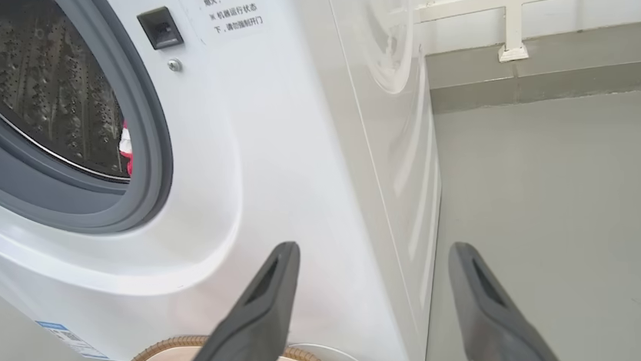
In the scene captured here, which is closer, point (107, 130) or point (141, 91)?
point (141, 91)

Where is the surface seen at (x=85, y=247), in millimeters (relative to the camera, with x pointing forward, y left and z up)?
(476, 283, -82)

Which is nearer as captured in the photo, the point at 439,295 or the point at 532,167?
the point at 439,295

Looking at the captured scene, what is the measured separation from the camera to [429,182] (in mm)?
639

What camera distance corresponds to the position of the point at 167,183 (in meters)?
0.364

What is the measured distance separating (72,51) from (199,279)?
55.5 cm

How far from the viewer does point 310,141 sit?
264 millimetres

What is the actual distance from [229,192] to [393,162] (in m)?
0.167

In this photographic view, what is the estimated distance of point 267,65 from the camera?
0.787ft

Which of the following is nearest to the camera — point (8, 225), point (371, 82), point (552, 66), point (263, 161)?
point (263, 161)

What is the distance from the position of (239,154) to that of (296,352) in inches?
10.13

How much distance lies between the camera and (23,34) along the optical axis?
0.672 m

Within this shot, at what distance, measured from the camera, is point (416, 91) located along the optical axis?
56.0cm

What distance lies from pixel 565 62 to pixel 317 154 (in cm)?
103.3

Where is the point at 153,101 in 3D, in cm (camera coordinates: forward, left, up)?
(31.1, 12.8, 6.0)

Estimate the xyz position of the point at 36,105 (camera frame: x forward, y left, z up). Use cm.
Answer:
(66.9, 46.1, 12.0)

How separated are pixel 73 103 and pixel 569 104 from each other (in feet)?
3.691

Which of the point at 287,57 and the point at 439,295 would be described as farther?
the point at 439,295

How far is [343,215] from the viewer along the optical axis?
297 millimetres

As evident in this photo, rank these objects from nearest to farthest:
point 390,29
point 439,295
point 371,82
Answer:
point 371,82
point 390,29
point 439,295

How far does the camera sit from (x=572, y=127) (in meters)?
0.871

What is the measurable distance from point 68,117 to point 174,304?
0.436m

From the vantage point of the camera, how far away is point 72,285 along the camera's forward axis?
50.4cm
